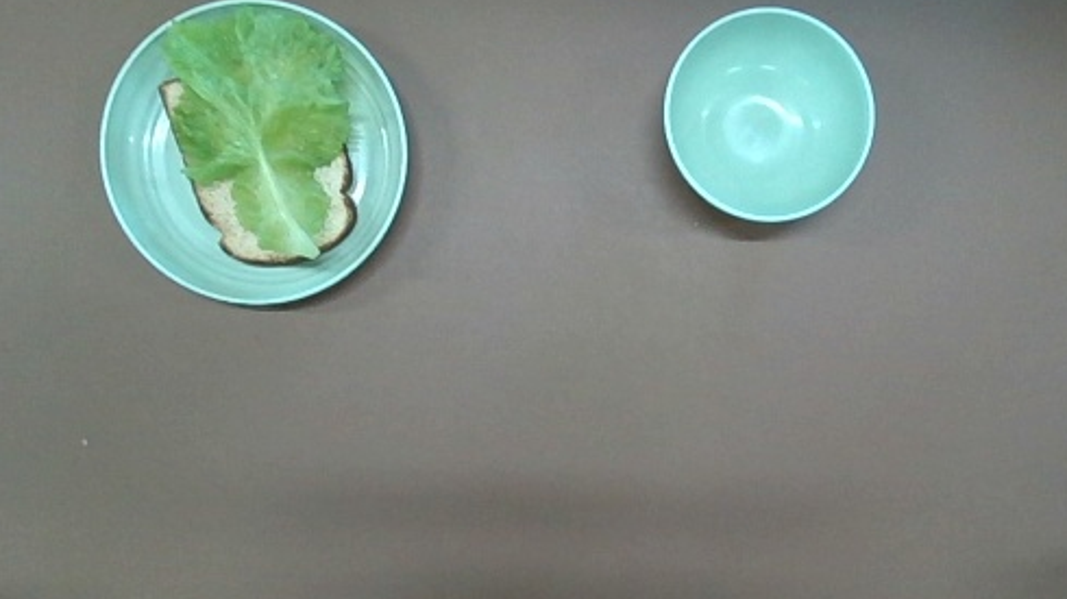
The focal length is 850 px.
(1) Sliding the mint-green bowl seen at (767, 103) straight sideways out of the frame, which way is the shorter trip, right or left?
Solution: right
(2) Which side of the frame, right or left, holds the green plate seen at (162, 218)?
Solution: left
